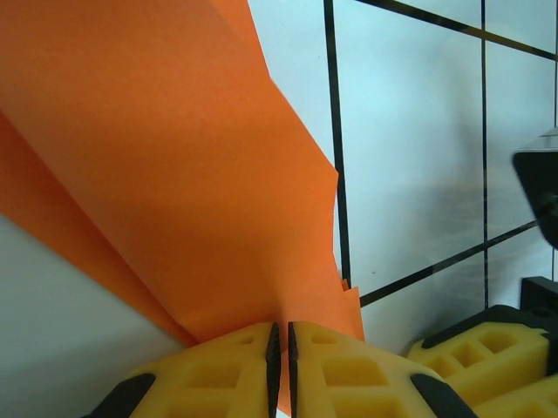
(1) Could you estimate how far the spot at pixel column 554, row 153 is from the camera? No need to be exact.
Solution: In camera coordinates, the spot at pixel column 554, row 153 has a depth of 10 centimeters.
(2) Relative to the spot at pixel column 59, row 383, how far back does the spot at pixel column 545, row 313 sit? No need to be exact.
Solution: Subtracting the depth of the spot at pixel column 59, row 383 from that of the spot at pixel column 545, row 313 gives 6 centimeters.
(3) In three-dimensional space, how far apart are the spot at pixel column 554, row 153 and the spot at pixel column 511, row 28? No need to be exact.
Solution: The distance of the spot at pixel column 554, row 153 from the spot at pixel column 511, row 28 is about 11 centimeters.
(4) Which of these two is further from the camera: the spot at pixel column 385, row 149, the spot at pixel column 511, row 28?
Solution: Depth comparison of the spot at pixel column 385, row 149 and the spot at pixel column 511, row 28: the farther is the spot at pixel column 511, row 28.
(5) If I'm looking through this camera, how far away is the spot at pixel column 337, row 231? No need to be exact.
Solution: Measured from the camera, the spot at pixel column 337, row 231 is 11 centimeters away.
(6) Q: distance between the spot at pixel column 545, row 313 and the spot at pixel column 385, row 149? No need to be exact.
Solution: The segment joining the spot at pixel column 545, row 313 and the spot at pixel column 385, row 149 has a length of 9 centimeters.
